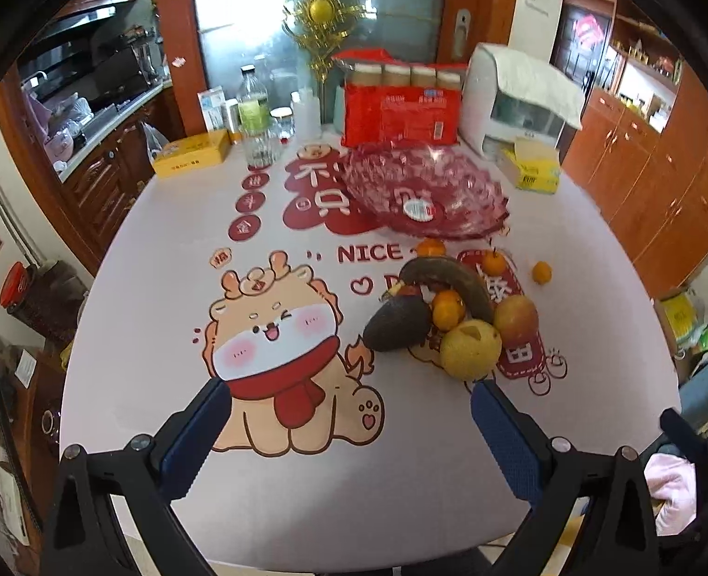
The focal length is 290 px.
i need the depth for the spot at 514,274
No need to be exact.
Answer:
16 inches.
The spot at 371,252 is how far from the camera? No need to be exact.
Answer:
16 inches.
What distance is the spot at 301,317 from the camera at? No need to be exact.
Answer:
14 inches.
